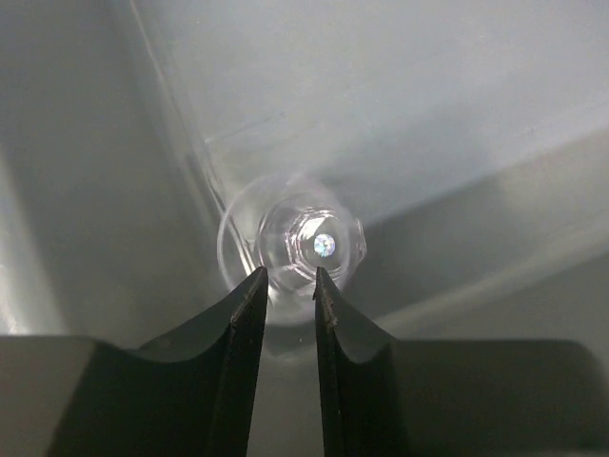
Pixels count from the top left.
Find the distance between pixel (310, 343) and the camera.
About 25.4 cm

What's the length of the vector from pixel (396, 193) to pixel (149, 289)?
About 16.9 cm

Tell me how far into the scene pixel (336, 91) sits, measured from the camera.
About 23.6 cm

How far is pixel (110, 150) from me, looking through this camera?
About 23.5 cm

